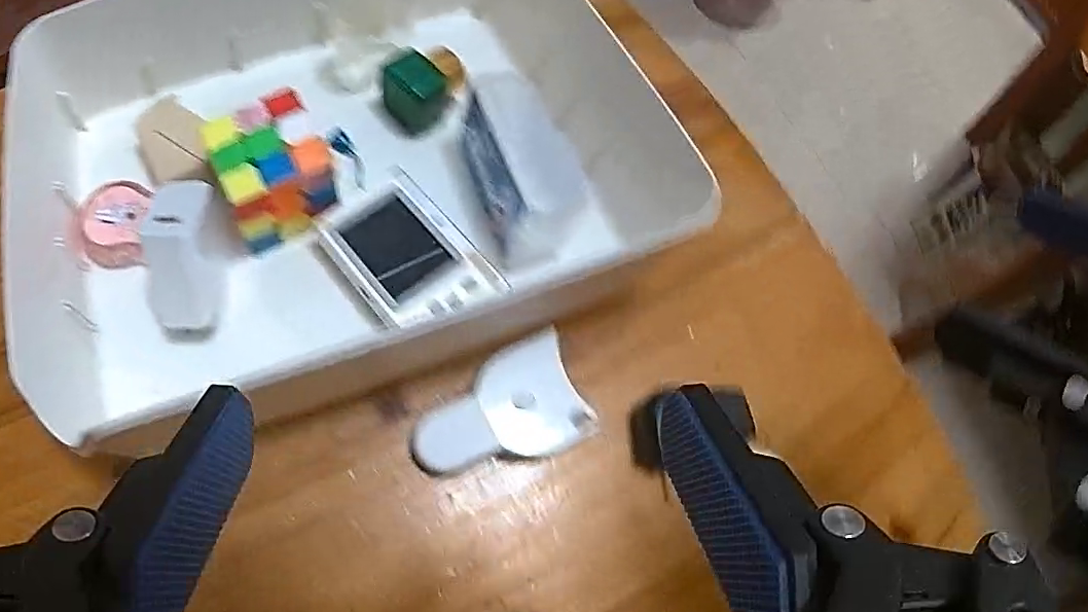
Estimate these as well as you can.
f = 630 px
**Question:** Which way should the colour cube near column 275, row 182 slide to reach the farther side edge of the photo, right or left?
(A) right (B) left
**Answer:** A

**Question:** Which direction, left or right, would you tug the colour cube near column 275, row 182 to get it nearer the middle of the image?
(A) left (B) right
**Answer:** B

